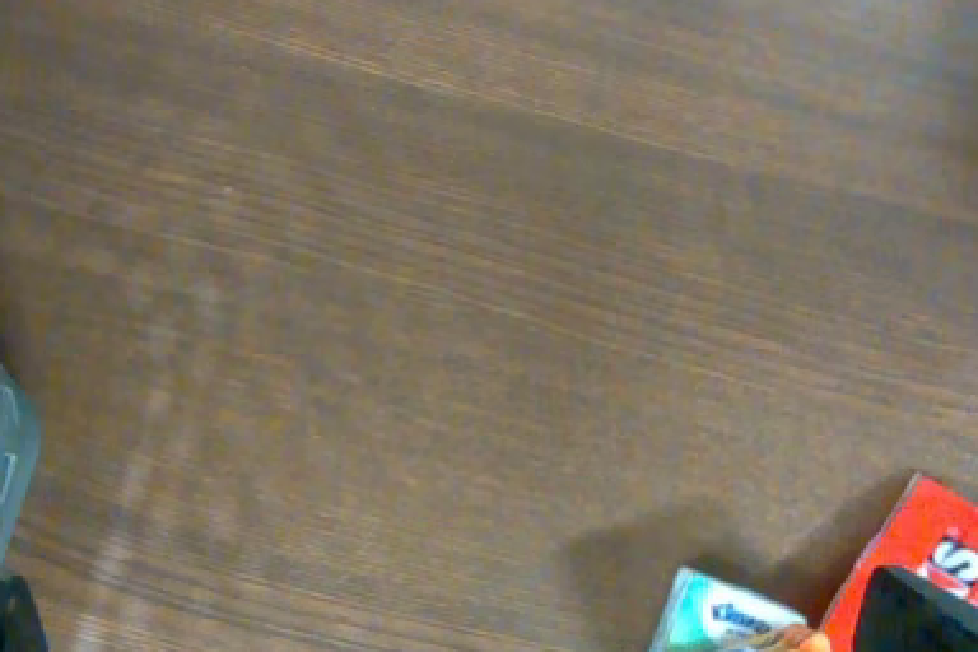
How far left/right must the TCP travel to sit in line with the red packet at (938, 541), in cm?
That's 21.5 cm to the right.

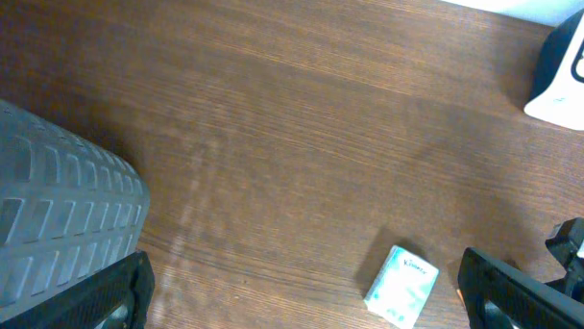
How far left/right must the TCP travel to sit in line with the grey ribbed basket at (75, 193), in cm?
That's 16.8 cm to the left.

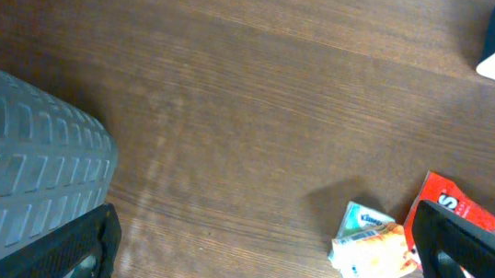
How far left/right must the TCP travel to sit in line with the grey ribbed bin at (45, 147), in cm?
That's 17.0 cm to the left.

